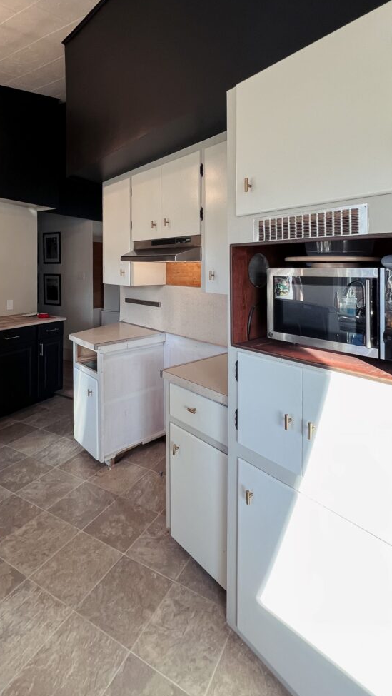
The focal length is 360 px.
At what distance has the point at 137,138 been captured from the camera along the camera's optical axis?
2.17m

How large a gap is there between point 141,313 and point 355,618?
2.88m

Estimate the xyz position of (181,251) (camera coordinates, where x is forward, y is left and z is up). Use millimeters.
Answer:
(2296, 96, 624)

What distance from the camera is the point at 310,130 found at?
1.02 m

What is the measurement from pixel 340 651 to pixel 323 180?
1409 millimetres

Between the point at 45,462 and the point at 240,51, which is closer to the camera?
the point at 240,51

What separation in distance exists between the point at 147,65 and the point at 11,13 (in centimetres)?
114

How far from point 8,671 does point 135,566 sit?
64cm

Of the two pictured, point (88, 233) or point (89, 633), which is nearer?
point (89, 633)

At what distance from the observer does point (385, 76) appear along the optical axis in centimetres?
86

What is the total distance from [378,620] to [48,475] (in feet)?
7.90

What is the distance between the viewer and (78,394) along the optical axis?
2997mm

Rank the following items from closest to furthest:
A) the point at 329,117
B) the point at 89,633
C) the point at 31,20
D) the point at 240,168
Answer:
1. the point at 329,117
2. the point at 240,168
3. the point at 89,633
4. the point at 31,20

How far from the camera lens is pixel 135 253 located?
2.82m

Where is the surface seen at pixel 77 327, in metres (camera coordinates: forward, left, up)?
(6.36, 2.10, 0.37)

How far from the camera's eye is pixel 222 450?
1.55m

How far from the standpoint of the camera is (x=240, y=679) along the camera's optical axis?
137 cm

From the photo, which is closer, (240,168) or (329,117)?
(329,117)

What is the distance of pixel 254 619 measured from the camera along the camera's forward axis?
1386 millimetres

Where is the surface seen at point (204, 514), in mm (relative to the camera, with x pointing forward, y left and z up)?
(1692, -41, -777)

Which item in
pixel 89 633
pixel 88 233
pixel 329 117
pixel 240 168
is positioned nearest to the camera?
pixel 329 117

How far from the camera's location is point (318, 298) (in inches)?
47.0

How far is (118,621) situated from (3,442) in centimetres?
223
